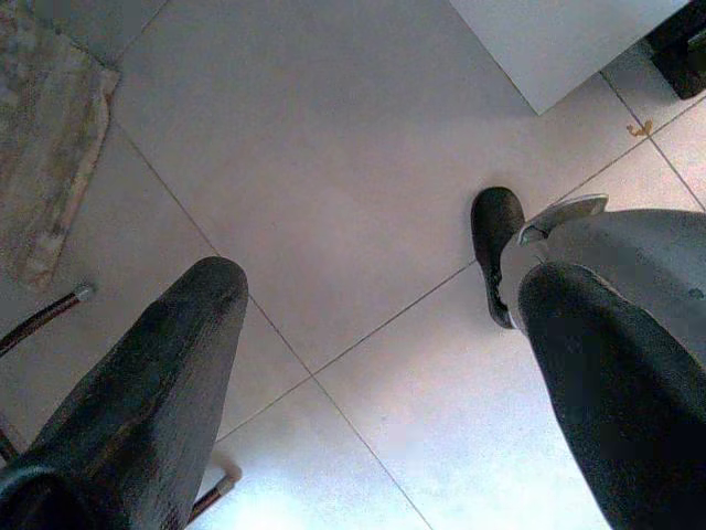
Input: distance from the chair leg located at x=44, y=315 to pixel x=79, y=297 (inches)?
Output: 2.2 inches
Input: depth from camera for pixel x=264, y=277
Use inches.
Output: 25.5 inches
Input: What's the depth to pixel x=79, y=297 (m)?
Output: 0.689 metres
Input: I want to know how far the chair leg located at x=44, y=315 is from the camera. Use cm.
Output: 68.1 centimetres
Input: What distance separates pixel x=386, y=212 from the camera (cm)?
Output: 60.4 centimetres
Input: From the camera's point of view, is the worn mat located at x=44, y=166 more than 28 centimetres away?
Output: yes
